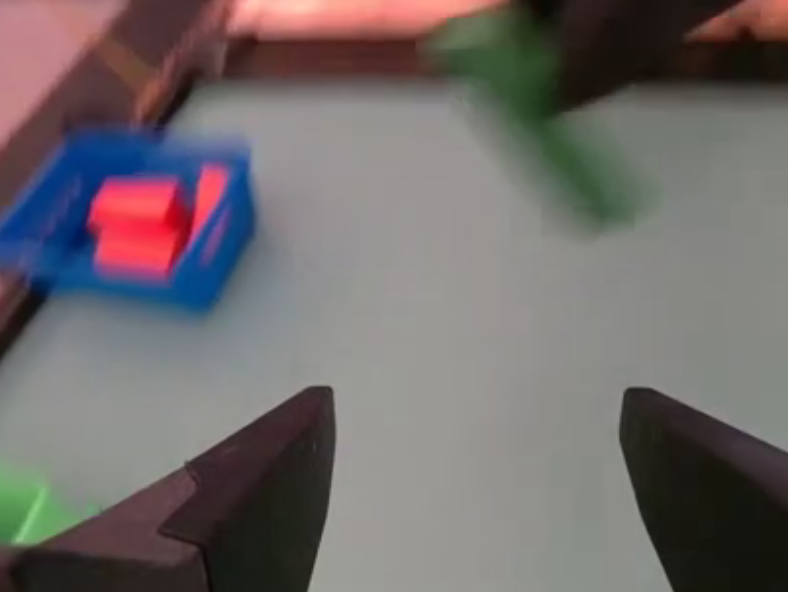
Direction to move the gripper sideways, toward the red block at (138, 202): left.
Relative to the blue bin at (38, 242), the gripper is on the right.
